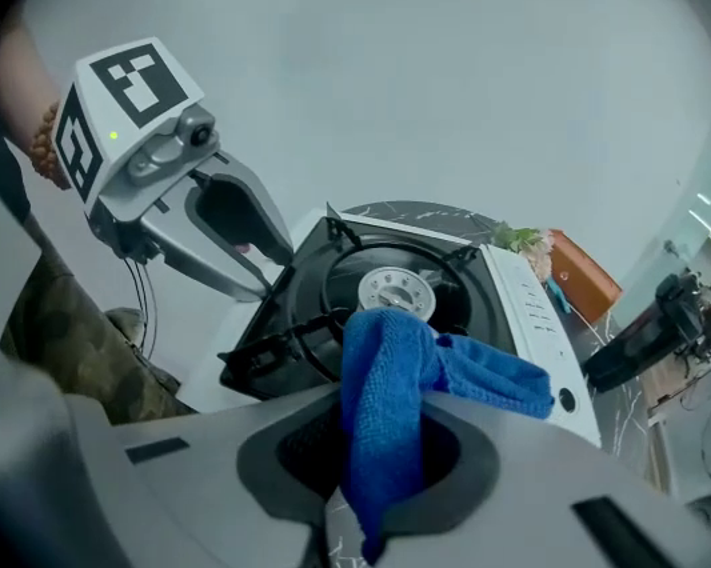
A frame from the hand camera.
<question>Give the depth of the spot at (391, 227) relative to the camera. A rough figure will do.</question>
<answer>248 millimeters</answer>
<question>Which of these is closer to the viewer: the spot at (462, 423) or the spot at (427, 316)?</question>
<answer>The spot at (462, 423)</answer>
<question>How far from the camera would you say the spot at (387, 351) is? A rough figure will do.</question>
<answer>75 millimeters</answer>
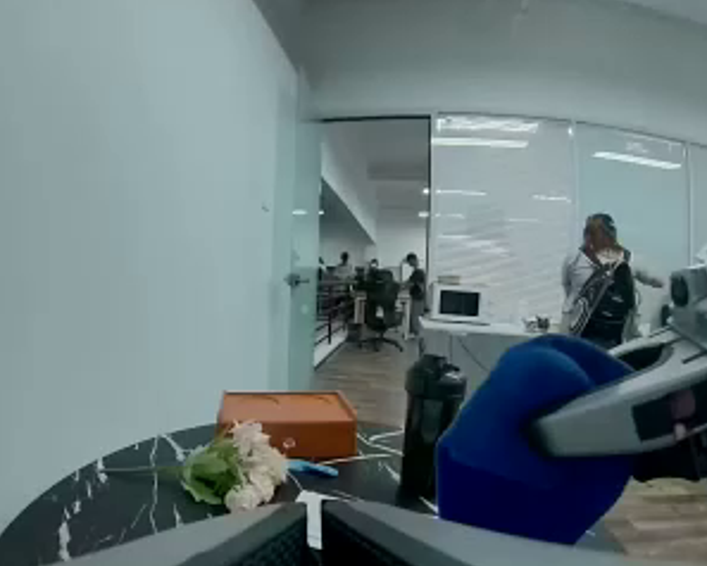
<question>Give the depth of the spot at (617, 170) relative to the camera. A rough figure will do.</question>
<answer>2778 millimeters</answer>
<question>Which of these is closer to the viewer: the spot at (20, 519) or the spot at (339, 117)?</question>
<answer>The spot at (20, 519)</answer>
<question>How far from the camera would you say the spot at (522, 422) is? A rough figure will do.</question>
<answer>176 millimeters</answer>
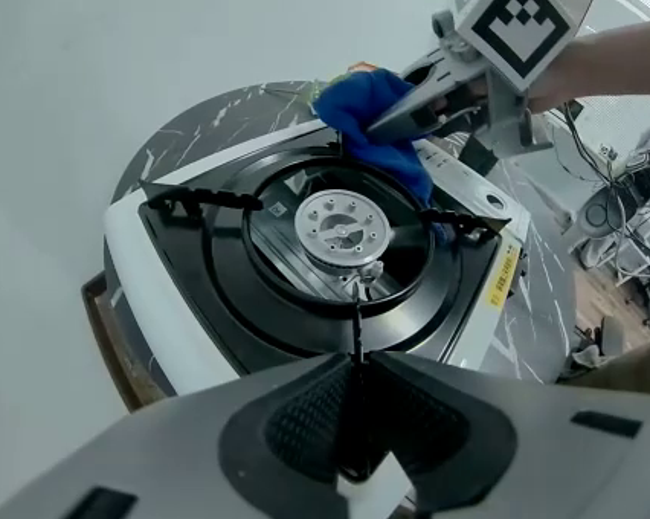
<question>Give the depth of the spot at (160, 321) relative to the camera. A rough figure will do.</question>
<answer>109 millimeters</answer>
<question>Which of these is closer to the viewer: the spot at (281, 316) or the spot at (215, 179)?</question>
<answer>The spot at (281, 316)</answer>
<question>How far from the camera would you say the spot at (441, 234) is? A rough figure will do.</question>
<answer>161 millimeters</answer>
